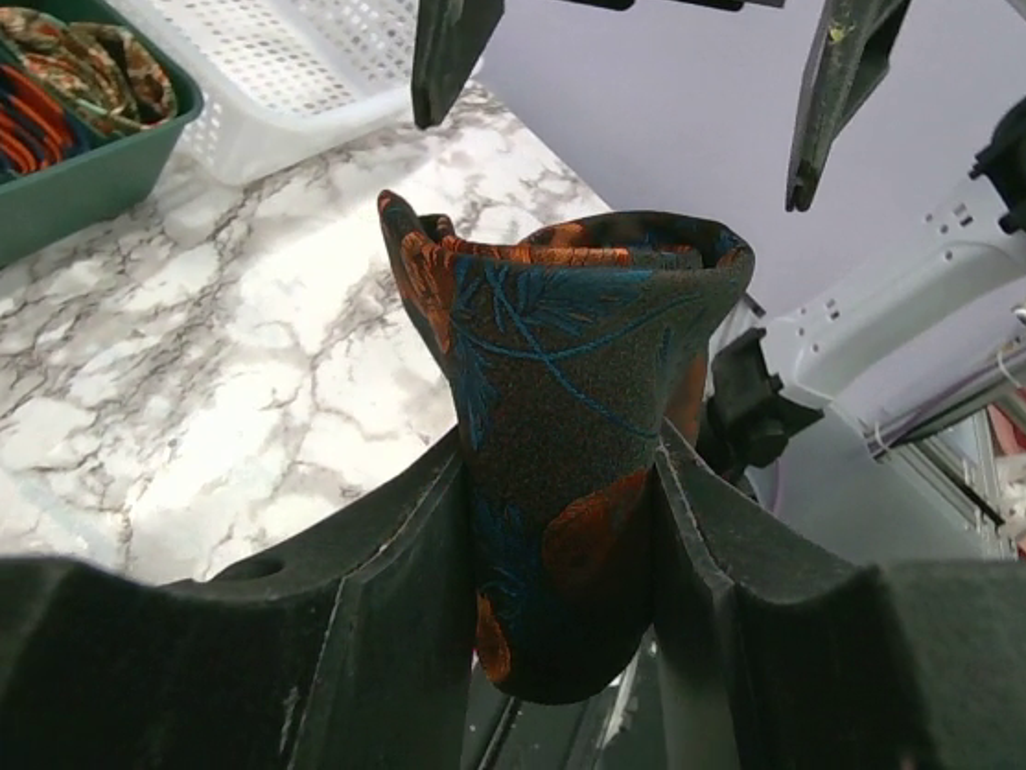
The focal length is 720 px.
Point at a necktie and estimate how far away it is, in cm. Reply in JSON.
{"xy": [566, 336], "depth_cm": 10.0}
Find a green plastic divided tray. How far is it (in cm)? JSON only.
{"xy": [50, 203], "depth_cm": 36.5}
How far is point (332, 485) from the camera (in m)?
0.436
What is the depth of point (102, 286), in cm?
41.2
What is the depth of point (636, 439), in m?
0.110
